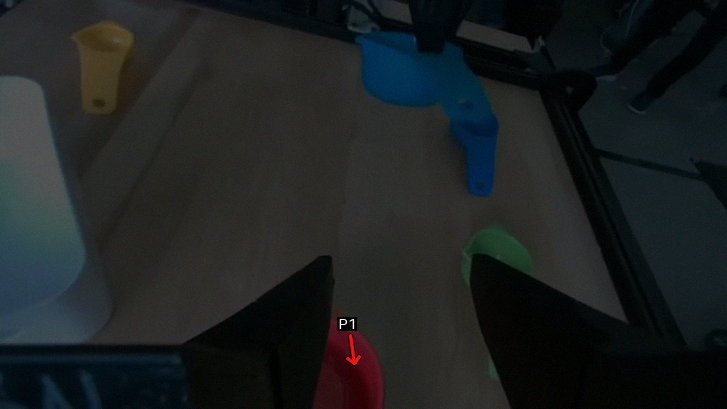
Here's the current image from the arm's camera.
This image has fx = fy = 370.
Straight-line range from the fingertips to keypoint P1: 0.15 m.
